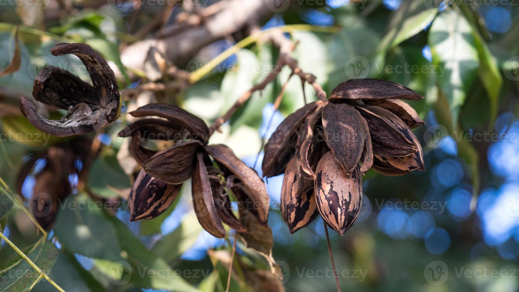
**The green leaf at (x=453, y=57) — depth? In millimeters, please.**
around 374 mm

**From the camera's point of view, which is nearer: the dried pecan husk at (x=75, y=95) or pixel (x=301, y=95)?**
the dried pecan husk at (x=75, y=95)

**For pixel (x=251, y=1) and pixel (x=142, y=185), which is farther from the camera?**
pixel (x=251, y=1)

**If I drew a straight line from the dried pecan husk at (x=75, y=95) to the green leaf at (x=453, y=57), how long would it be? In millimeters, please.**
around 215 mm

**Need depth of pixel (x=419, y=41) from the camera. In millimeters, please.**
around 444 mm

